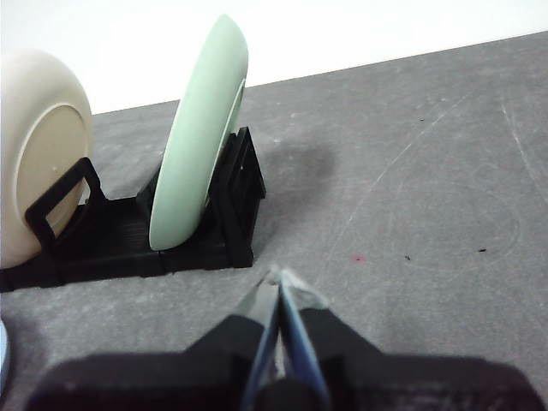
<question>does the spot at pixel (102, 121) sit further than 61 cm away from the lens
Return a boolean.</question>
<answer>true</answer>
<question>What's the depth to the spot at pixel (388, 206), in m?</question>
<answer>approx. 0.355 m</answer>
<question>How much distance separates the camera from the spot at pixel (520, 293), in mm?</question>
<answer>approx. 251 mm</answer>
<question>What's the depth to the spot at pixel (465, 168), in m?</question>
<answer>approx. 0.378 m</answer>
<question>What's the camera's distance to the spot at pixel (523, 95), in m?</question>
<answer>approx. 0.479 m</answer>
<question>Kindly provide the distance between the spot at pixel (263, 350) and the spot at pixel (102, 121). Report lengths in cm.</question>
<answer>approx. 79.7 cm</answer>
